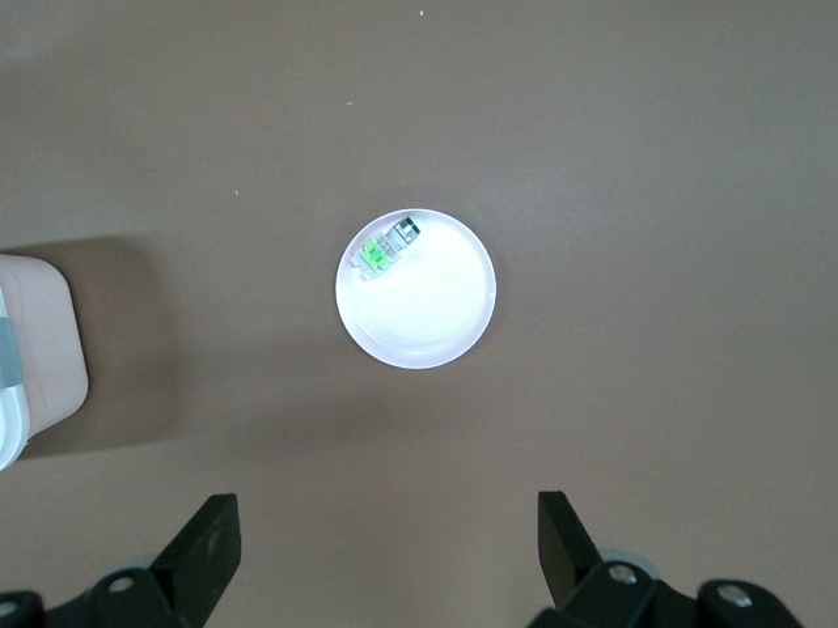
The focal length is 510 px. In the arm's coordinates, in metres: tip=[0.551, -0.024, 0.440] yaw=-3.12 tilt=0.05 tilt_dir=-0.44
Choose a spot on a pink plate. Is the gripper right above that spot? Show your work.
Pink plate: pixel (439, 321)
Going straight down, the gripper lands at: (425, 331)
Error right in the picture ≈ 0.017 m
Error up in the picture ≈ 0.012 m
Picture right, in the arm's axes = (cos(yaw), sin(yaw)) = (cos(-3.12), sin(-3.12)) = (-1.000, -0.022)
Picture up, in the arm's axes = (-sin(yaw), cos(yaw)) = (0.022, -1.000)
Move = error right * picture right + error up * picture up = 0.017 * (-1.000, -0.022) + 0.012 * (0.022, -1.000) = (-0.017, -0.012) m
New position = tip + move = (0.551, -0.024) + (-0.017, -0.012) = (0.534, -0.036) m
Length of the move = sqrt((-0.017)^2 + (-0.012)^2) = 0.021 m
Lined up (within 0.02 m)? 0.021 >= 0.02, so no
